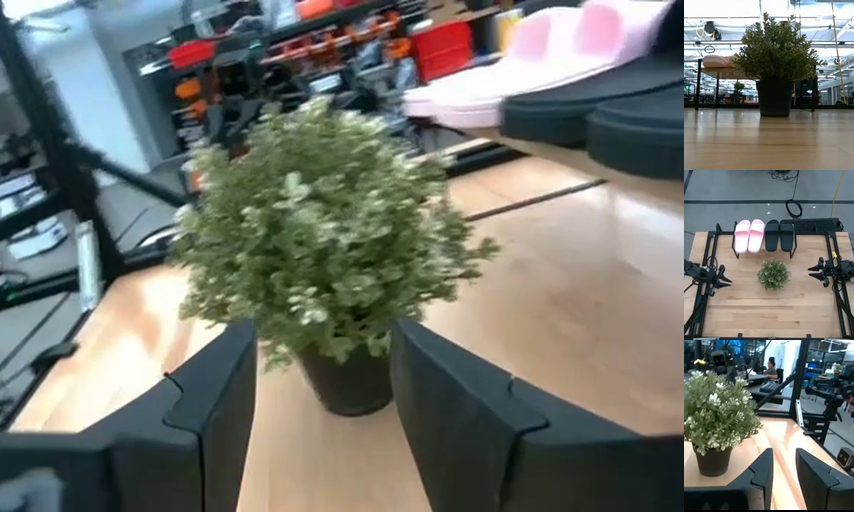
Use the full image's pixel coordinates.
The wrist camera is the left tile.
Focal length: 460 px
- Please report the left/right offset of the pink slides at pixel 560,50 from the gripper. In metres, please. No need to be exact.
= right by 0.24
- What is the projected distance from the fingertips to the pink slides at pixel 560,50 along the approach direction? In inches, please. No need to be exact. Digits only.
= 14
